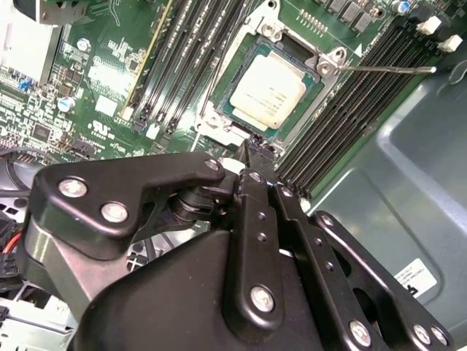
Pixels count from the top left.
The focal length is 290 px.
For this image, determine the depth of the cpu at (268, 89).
19.8 centimeters
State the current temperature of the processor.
Can't tell from a photo.
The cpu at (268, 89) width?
4.3 centimeters
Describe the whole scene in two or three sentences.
A black robotic gripper with jointed, bolted links reaches over a green circuit board inside a metal chassis. A square processor with a silver lid sits in an open socket, with rows of long dark memory slots on both sides. A grey metal panel with a small white label is on the right.
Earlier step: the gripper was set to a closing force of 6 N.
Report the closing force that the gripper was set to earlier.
6 N
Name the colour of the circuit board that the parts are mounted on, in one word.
Green
